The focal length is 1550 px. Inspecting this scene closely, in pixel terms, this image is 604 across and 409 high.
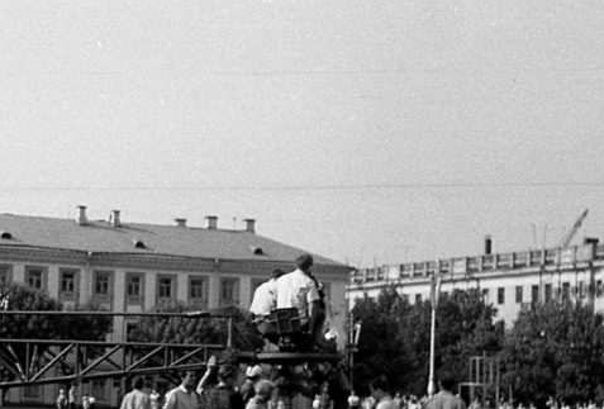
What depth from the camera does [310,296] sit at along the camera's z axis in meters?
18.2

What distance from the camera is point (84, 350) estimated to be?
18472 mm

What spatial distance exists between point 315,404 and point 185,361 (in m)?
3.14

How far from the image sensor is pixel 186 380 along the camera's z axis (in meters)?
20.6

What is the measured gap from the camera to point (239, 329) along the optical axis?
62.8ft

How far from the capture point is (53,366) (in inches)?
704

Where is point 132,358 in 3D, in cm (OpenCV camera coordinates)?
(-208, 190, 1889)

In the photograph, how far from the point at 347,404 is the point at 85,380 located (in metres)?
3.75

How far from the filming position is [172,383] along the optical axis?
21133 millimetres

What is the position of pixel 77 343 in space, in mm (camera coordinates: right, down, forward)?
(-2484, 1545, 17017)

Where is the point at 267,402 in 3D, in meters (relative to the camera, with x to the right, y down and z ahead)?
(-0.45, 2.59, 20.27)

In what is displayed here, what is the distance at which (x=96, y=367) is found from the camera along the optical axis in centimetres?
1849

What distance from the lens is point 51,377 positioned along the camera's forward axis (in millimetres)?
18192

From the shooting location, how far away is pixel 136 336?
29.7 metres
